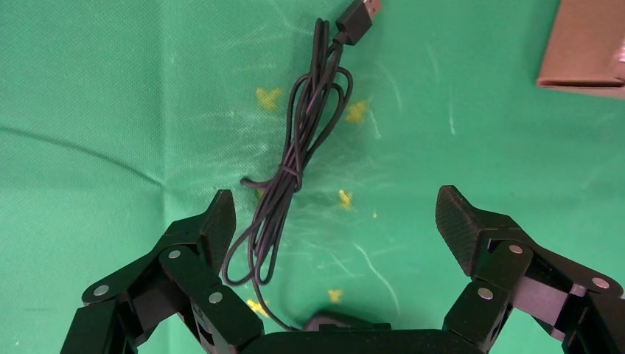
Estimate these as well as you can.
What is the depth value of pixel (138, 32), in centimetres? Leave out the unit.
15.6
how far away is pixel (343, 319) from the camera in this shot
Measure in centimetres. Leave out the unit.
24.1
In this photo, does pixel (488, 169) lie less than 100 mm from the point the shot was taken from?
No
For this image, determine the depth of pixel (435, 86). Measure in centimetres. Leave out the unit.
20.4
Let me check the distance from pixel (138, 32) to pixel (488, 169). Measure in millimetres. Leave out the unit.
236
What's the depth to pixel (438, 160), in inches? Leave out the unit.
8.7
